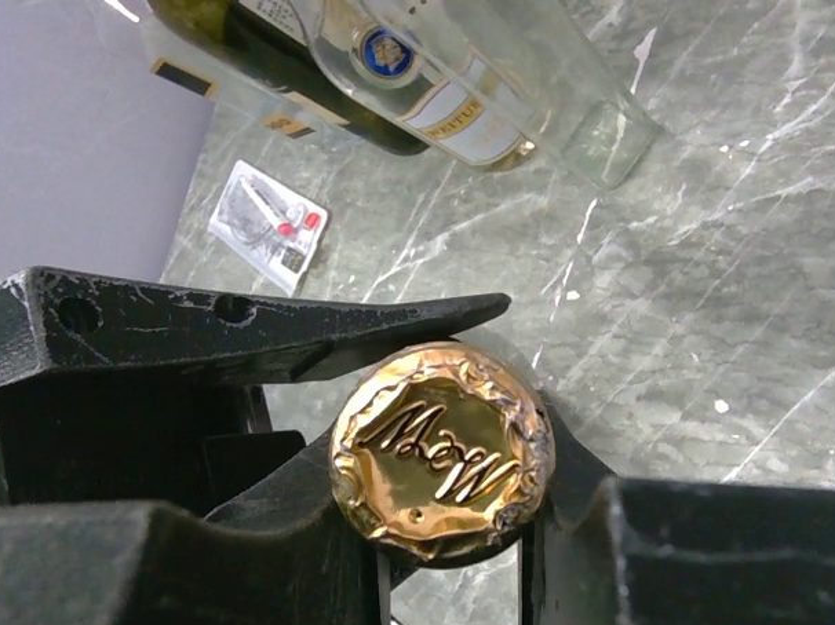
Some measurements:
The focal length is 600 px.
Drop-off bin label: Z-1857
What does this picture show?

It shows a black gripper around a round gold embossed top, above a grey marbled surface with glass bottles and a small packet on it.

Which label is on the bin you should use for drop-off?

The drop-off bin is labelled Z-1857.

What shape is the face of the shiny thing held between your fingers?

Roughly round

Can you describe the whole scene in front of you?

My dark gripper is at the bottom and left, around a round gold top with raised lettering. Behind it is a grey surface with white marble-like veins, with glass bottles lying near the top and a small clear packet with red-tipped contents to the left. A plain pale grey-purple area fills the upper left corner.

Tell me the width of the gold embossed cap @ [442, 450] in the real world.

1.2 inches

